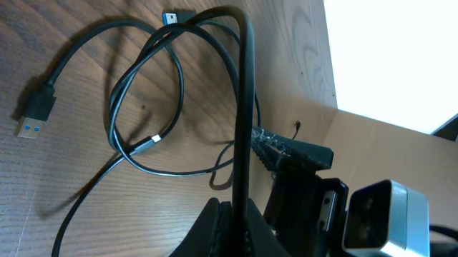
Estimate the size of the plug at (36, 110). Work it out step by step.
Real size ~ 3.8 cm
Edge pixels: (25, 137), (47, 86)
Size in pixels = sqrt((47 - 25)**2 + (137 - 86)**2) = 56 px
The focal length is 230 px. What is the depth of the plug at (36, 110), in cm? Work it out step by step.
Depth = focal length * real size / size in pixels = 230 * 3.8 / 56 = 15.6 cm
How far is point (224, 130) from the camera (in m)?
0.35
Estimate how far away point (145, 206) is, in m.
0.27
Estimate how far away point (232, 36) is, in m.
0.29
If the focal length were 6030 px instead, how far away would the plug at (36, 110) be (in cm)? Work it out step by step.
Depth = focal length * real size / size in pixels = 6030 * 3.8 / 56 = 409.2 cm
